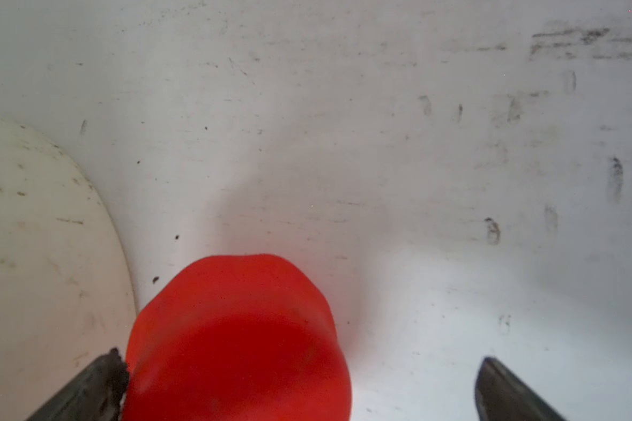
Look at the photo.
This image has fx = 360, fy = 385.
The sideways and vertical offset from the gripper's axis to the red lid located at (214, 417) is 2 centimetres to the left and 1 centimetre down.
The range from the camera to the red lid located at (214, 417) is 10 centimetres.
